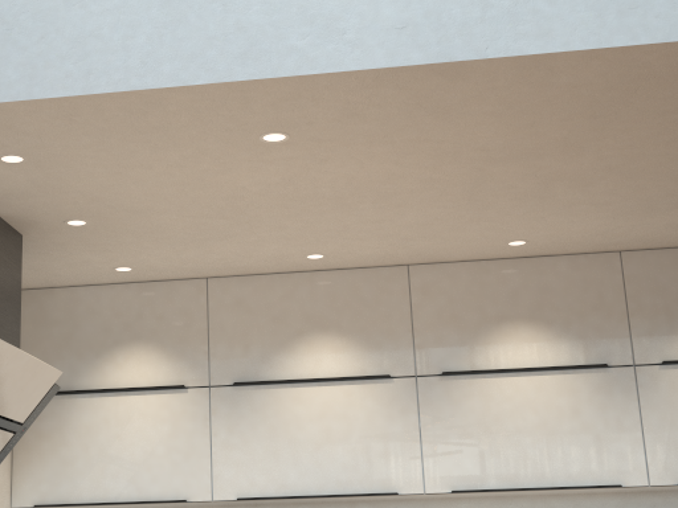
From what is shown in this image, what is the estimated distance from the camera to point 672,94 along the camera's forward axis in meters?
3.31

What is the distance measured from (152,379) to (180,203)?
3.98 feet

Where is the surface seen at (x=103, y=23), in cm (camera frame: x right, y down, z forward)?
(-63, -62, 309)

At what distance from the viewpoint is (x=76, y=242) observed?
441cm

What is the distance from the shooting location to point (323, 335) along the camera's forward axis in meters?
4.96

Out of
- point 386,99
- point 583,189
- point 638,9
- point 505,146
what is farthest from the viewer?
point 583,189

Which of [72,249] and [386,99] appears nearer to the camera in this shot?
[386,99]

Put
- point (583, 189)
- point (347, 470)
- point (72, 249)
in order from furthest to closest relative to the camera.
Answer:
point (347, 470) → point (72, 249) → point (583, 189)

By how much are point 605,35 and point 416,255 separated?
201 centimetres

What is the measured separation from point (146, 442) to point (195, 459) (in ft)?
0.73

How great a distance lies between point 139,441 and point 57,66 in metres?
2.24

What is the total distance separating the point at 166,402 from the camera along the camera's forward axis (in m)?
4.93

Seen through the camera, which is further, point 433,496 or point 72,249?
point 433,496

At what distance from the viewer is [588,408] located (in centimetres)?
482

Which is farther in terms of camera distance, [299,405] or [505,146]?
[299,405]

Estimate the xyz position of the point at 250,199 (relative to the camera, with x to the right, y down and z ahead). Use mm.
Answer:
(-301, -188, 4004)

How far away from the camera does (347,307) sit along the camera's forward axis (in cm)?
498

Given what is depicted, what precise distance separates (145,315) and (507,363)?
1533 millimetres

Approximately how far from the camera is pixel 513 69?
121 inches

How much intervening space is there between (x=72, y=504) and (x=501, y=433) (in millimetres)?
1782

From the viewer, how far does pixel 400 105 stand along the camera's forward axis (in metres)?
3.26

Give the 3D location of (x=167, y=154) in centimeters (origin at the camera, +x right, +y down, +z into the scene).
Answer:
(-52, -30, 352)

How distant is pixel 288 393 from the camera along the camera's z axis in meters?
4.90
